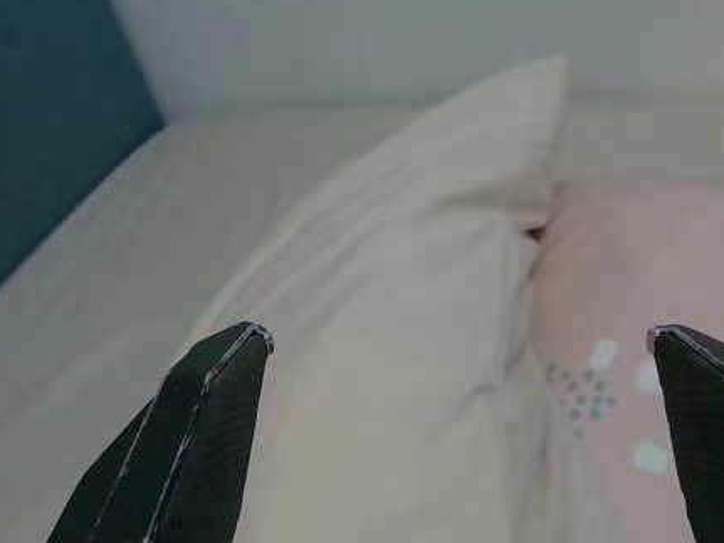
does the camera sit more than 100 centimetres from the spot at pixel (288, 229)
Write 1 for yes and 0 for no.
0

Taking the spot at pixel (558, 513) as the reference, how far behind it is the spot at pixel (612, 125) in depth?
55.9 centimetres

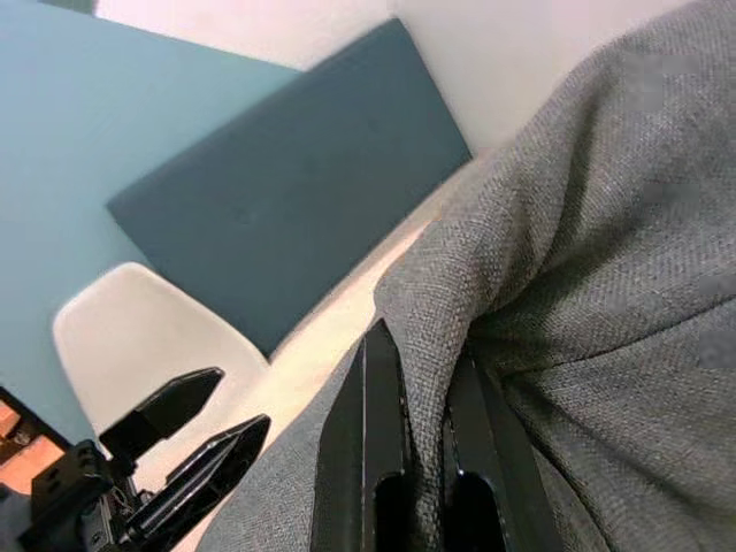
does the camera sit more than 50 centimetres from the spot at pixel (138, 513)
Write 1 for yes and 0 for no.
0

